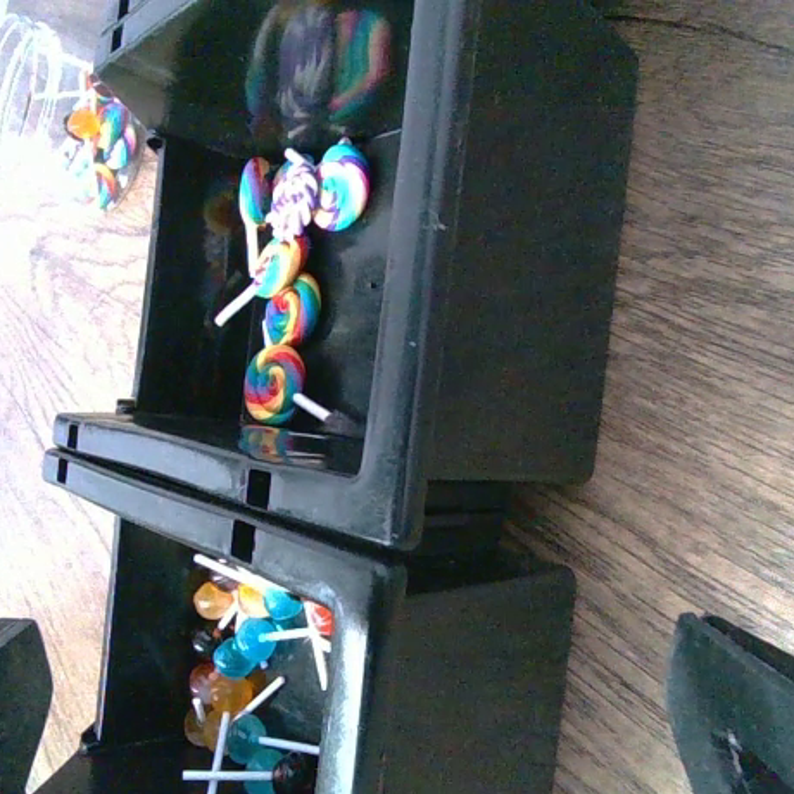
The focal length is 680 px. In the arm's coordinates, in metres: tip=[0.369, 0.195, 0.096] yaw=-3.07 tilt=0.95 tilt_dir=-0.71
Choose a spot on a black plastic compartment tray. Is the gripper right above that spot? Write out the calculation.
Black plastic compartment tray: pixel (439, 732)
Going straight down, the gripper lands at: (379, 653)
Error right in the picture ≈ -0.011 m, after correcting for the viewing angle (in raw pixels, the point is right of the landing spot)
Error up in the picture ≈ -0.019 m
Picture right, in the arm's axes = (cos(yaw), sin(yaw)) = (cos(-3.07), sin(-3.07)) = (-0.997, -0.072)
Picture up, in the arm's axes = (-sin(yaw), cos(yaw)) = (0.072, -0.997)
Move = error right × picture right + error up × picture up = -0.011 × (-0.997, -0.072) + (-0.019) × (0.072, -0.997) = (0.010, 0.020) m
Goal = tip + move = (0.369, 0.195) + (0.010, 0.020) = (0.379, 0.215) m
Length of the move = √(0.010² + 0.020²) = 0.022 m
Lined up (within 0.02 m)? 0.022 ≥ 0.02, so no
